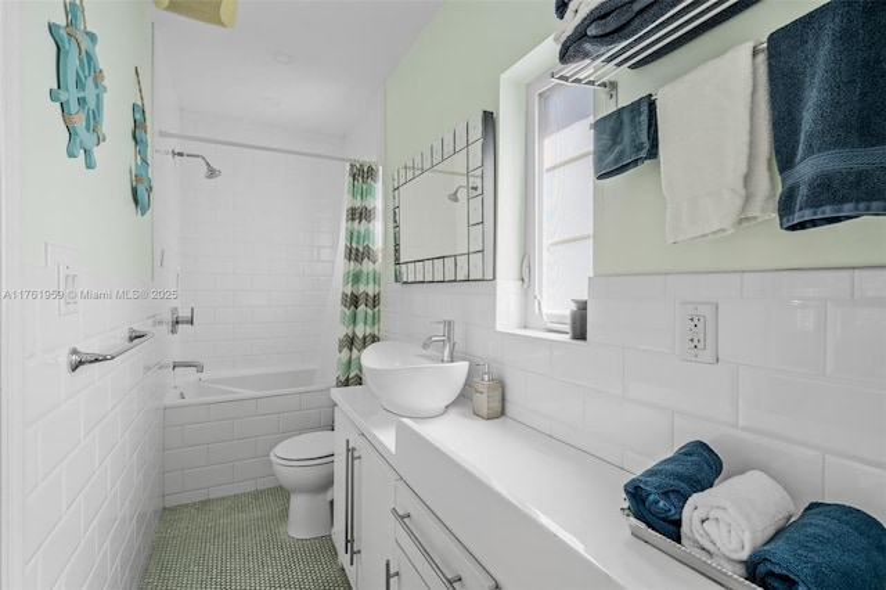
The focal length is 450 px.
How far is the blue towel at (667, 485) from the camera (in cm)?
74.6
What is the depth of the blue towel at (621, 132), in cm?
104.1
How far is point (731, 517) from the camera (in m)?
0.67
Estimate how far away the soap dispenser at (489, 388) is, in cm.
155.2
